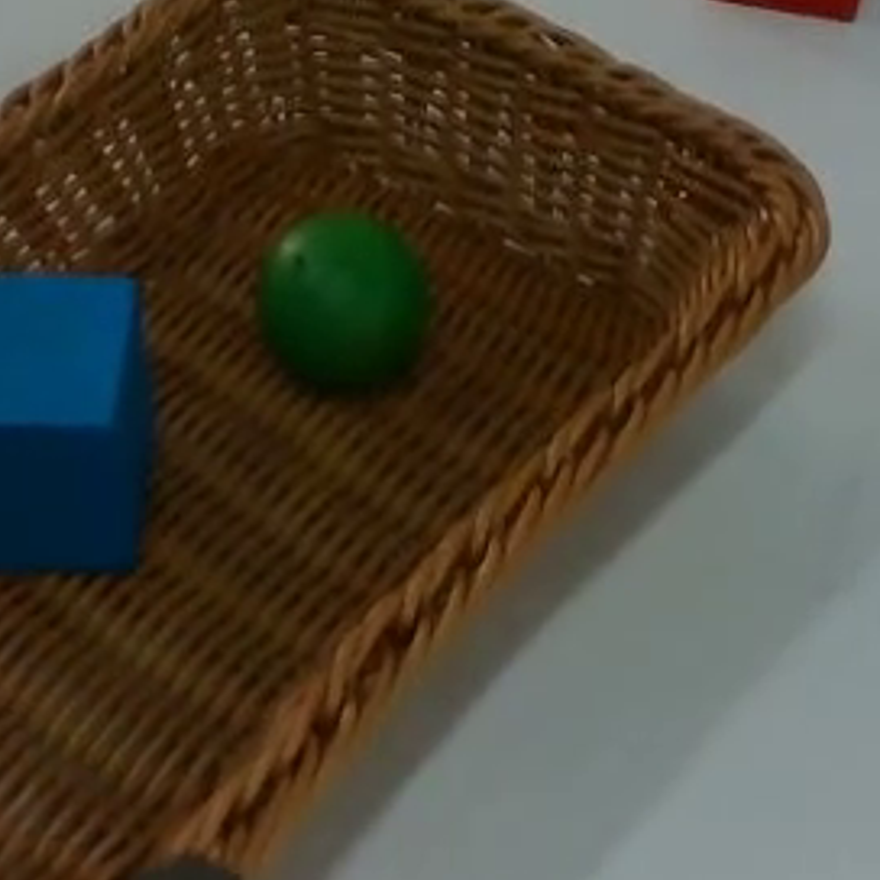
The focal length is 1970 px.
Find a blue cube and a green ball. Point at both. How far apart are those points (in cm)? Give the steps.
Blue cube: pixel (27, 376), depth ≈ 44.0 cm
Green ball: pixel (344, 279), depth ≈ 48.5 cm
Offset in the image plane ≈ 7.6 cm
Depth offset = 48.5 - 44.0 = 4.5 cm
Distance = √(offset in the image plane² + depth offset²) = √(7.6² + 4.5²) = 8.8 cm
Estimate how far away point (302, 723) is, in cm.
38.6
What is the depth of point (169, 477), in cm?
49.3
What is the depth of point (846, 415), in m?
0.52
